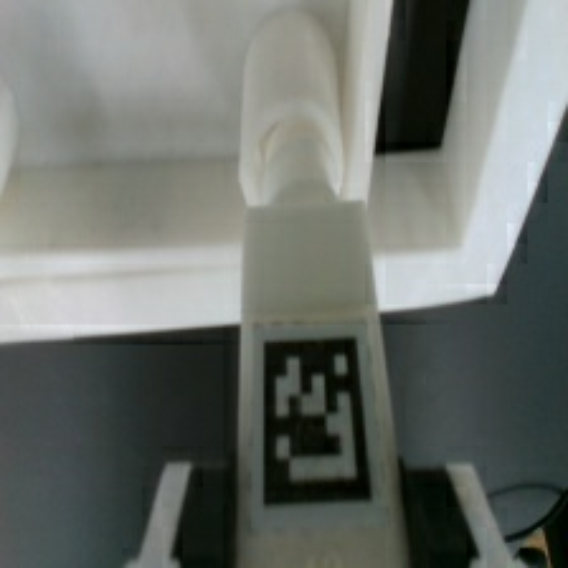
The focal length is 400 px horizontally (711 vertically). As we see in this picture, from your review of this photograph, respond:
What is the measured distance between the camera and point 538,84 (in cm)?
11.6

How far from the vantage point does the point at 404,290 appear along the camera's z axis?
0.16 m

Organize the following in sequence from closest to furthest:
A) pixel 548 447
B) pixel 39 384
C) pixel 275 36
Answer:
pixel 275 36 < pixel 39 384 < pixel 548 447

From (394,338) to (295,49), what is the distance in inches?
5.24

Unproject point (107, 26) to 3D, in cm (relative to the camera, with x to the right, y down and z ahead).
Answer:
(-5.9, -4.7, 13.2)

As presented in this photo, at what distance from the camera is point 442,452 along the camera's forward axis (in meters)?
0.30

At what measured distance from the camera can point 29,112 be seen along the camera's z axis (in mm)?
146

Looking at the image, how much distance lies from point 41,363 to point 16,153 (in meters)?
0.10

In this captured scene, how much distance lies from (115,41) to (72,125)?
2.9cm

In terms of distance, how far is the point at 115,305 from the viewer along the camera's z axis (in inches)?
6.18

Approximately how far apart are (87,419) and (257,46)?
201mm

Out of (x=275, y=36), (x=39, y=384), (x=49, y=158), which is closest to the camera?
(x=275, y=36)

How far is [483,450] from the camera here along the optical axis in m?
0.30

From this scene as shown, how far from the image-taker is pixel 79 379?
0.24 meters

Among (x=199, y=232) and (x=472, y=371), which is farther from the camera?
(x=472, y=371)

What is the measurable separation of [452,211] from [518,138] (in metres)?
0.03

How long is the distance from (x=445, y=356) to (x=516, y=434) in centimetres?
9.6

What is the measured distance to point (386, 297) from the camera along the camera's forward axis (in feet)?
0.53

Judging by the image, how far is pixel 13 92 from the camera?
0.14 metres

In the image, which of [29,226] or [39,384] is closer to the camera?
[29,226]

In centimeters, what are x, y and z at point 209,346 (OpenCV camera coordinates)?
(-4.5, 2.1, 22.7)

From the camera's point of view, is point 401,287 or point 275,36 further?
point 401,287

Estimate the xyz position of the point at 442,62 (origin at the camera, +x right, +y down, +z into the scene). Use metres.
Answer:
(0.056, -0.044, 0.146)
